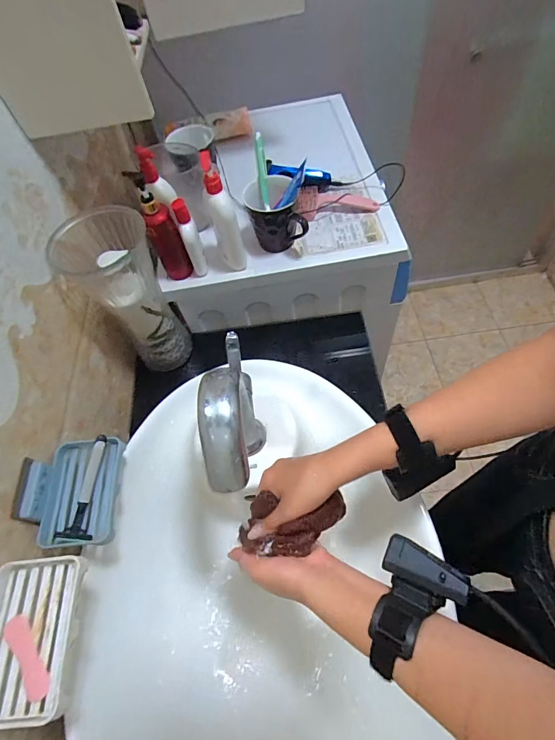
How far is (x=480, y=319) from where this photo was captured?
1570 millimetres

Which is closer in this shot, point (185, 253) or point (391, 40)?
point (185, 253)

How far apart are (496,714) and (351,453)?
0.659 feet

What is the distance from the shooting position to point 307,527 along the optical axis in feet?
1.260

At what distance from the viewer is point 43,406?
18.96 inches

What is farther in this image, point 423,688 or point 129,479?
point 129,479

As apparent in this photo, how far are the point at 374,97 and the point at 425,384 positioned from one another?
0.939 m

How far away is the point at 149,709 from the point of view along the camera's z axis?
1.410 feet

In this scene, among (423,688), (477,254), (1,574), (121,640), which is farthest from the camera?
(477,254)

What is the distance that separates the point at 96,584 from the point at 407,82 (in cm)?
132.2

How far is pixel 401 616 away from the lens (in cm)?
30.6

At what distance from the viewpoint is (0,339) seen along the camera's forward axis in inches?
16.77

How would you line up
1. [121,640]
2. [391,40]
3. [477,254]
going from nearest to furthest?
[121,640]
[391,40]
[477,254]

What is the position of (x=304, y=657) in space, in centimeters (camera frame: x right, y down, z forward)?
(3.5, 37.4, 49.5)

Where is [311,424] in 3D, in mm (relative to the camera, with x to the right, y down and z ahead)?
(48, 76, 535)

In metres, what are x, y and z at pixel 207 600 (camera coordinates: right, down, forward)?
(-0.097, 0.322, 0.530)

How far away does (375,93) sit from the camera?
1.074 meters

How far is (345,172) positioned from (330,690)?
1.108 m

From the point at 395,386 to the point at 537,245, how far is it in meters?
0.907

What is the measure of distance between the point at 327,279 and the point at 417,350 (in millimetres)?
901

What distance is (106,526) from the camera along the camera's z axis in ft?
1.457

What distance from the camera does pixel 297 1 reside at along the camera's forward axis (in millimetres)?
595

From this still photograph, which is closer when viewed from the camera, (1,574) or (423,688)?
(423,688)
